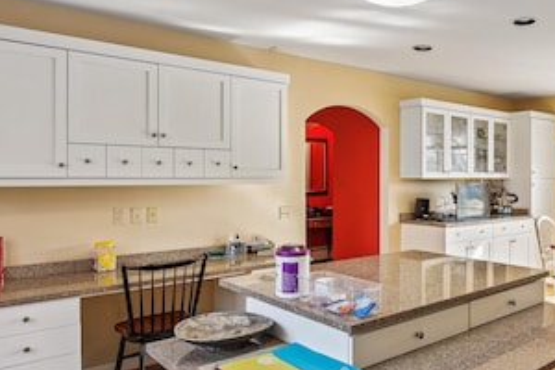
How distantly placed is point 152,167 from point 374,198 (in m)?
2.57

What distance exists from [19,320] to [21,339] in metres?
0.10

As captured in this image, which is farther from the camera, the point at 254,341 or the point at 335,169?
the point at 335,169

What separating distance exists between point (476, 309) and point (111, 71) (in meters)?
2.62

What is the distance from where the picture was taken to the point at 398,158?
5295 millimetres

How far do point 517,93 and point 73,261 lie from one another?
16.9 feet

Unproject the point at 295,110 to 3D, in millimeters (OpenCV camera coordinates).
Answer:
(189, -653, 4584)

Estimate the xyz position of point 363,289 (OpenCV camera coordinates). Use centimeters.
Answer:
(37, 43, 211)

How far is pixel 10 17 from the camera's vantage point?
3.53 m

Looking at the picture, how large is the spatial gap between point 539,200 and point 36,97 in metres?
5.18

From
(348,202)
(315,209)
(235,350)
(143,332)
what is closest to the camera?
(235,350)

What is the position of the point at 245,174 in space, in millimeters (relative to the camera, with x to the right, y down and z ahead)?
(-197, -73, 3929)

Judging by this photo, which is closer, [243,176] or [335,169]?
[243,176]

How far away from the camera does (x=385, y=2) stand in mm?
1732

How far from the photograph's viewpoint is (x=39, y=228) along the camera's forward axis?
3654 mm

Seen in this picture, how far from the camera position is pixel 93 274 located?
366 centimetres

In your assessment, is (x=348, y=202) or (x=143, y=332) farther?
(x=348, y=202)

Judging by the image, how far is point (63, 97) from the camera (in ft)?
11.0

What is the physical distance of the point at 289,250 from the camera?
6.80 feet

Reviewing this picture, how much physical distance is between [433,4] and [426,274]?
1.76 metres

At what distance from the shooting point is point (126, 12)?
3.66 metres

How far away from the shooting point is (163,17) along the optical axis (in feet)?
12.2

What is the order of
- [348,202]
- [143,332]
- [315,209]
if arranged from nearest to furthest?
[143,332] → [348,202] → [315,209]
